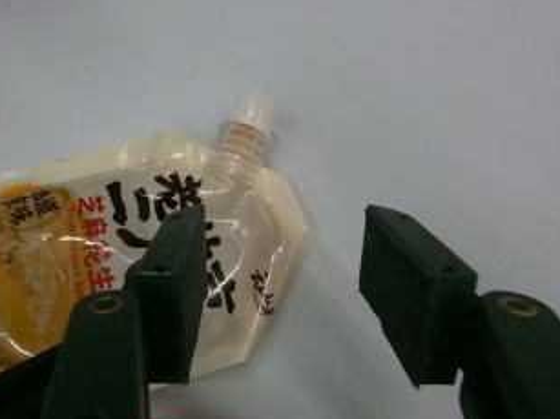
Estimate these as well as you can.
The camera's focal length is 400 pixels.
(1) Can you measure the surface at column 307, row 277 to the surface at column 15, row 175? Roughly is fine. Reply in plain English.
Solution: Straight-line distance, the surface at column 307, row 277 to the surface at column 15, row 175: 123 mm.
(2) How far off is the spouted pouch at column 84, row 266 from the cap at column 252, row 106? Roughly is fine. Answer in a sentence.
Solution: The estimated distance from the spouted pouch at column 84, row 266 to the cap at column 252, row 106 is 83 mm.
(3) camera to the cap at column 252, row 106 distance pls
Roughly is fine. Answer in a sentence.
Solution: The cap at column 252, row 106 appears at a camera distance of 152 mm.
(4) Depth comparison between the spouted pouch at column 84, row 266 and the surface at column 15, row 175: which is farther? Answer in a sentence.
Solution: Depth comparison of the spouted pouch at column 84, row 266 and the surface at column 15, row 175: the farther is the surface at column 15, row 175.
(5) Could you estimate how far the surface at column 201, row 163 is from the camera? Roughly is fine. Answer in a sentence.
Solution: The surface at column 201, row 163 is at a depth of 152 mm.
(6) What distance is the surface at column 351, row 121 from the camera at? Roughly is fine. Answer in a sentence.
Solution: By my estimate, the surface at column 351, row 121 is 178 mm from the camera.
